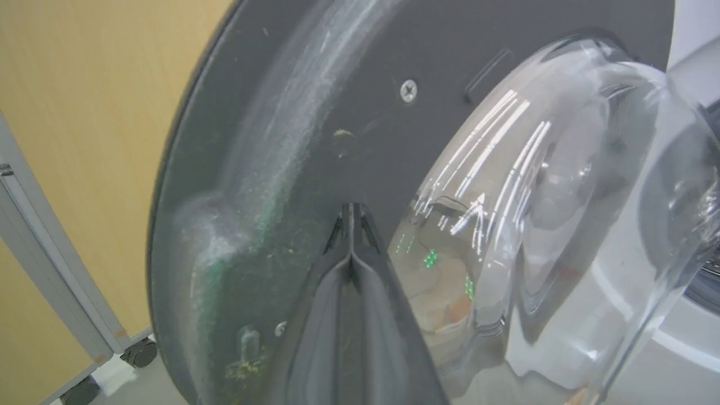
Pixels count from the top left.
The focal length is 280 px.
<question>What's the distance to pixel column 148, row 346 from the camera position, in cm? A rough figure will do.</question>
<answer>68 cm</answer>
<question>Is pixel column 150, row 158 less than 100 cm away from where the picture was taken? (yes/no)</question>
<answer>yes</answer>
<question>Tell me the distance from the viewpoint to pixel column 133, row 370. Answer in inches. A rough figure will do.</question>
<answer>26 in</answer>
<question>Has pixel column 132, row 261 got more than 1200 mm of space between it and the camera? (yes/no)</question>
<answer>no</answer>
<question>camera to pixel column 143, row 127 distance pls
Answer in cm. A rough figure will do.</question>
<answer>54 cm</answer>
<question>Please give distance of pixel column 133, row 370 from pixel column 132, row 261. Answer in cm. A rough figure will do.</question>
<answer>31 cm</answer>
